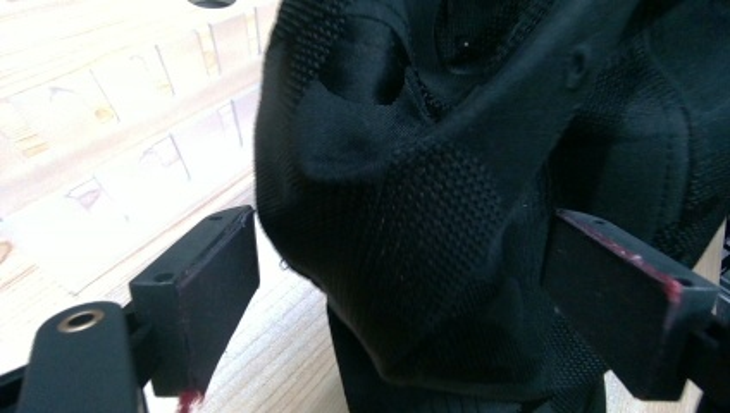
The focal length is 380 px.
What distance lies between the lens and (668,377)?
67 mm

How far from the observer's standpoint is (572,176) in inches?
5.04

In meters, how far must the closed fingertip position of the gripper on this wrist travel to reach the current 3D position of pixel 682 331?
0.068

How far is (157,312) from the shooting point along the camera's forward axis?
0.066m

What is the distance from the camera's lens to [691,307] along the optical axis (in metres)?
0.063

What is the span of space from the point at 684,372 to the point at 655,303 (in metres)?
0.013

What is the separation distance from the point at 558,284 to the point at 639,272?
0.076 feet

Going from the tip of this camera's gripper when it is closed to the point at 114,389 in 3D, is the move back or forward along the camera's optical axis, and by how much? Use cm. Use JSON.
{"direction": "back", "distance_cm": 6.6}

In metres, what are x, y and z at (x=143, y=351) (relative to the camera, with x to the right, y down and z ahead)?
(-0.038, 0.025, 0.064)

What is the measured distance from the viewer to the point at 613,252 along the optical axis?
7.5cm

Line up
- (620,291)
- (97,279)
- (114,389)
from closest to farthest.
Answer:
(114,389), (620,291), (97,279)

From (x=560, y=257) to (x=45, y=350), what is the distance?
0.330 ft

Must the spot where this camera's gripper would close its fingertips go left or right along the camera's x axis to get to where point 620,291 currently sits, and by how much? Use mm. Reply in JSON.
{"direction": "right", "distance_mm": 41}

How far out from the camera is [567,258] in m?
0.088

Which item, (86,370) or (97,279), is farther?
(97,279)

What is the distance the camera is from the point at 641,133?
11.9 centimetres

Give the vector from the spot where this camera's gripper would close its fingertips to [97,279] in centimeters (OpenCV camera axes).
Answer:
(-16.3, 3.4, 9.8)

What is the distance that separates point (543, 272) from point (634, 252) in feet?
0.119

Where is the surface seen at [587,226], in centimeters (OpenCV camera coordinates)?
(5.1, 0.4, 8.4)

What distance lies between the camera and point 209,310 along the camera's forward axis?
76 millimetres

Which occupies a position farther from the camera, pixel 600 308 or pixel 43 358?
pixel 600 308

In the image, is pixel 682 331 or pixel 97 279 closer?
pixel 682 331

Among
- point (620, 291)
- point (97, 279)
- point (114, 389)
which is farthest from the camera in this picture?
point (97, 279)

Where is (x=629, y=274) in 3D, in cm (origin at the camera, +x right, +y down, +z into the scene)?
(5.1, 1.3, 7.1)

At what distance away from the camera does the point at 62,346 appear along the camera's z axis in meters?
0.055
